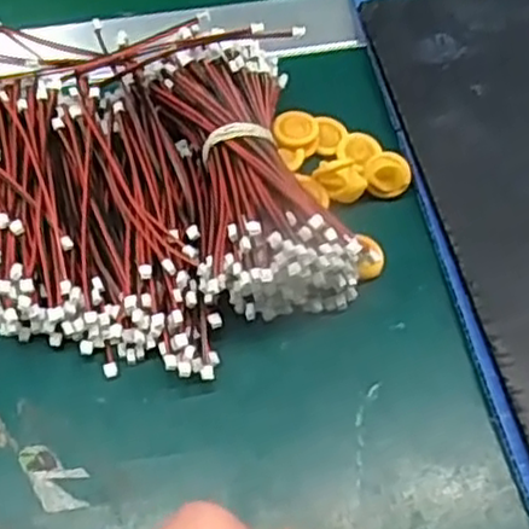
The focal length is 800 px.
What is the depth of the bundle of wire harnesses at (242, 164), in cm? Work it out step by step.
Edge pixels: (198, 49), (321, 312)
Actual span: about 11.5 cm
Span in pixels = sqrt((321 - 198)^2 + (312 - 49)^2) = 290 px
Depth = focal length * actual span / span in pixels = 800 * 11.5 / 290 = 31.7 cm
